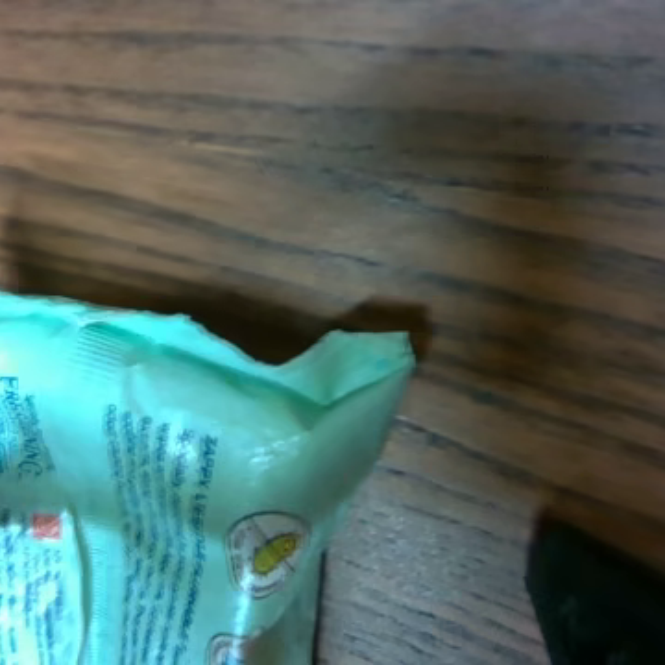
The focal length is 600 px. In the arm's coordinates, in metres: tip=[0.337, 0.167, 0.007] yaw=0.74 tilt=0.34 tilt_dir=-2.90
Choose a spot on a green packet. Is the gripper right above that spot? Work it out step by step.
Green packet: at (157, 460)
Going straight down, the gripper lands at: (248, 549)
Offset right in the picture ≈ -0.009 m
Offset up in the picture ≈ 0.019 m
Picture right, in the arm's axes = (cos(yaw), sin(yaw)) = (cos(0.74), sin(0.74)) = (0.738, 0.674)
Picture up, in the arm's axes = (-sin(yaw), cos(yaw)) = (-0.674, 0.738)
Move = offset right · picture right + offset up · picture up = -0.009 · (0.738, 0.674) + 0.019 · (-0.674, 0.738) = (-0.019, 0.008) m
New position = tip + move = (0.337, 0.167) + (-0.019, 0.008) = (0.318, 0.175) m
Length of the move = √((-0.019)² + 0.008²) = 0.021 m
Lined up (within 0.02 m)? 0.021 ≥ 0.02, so no
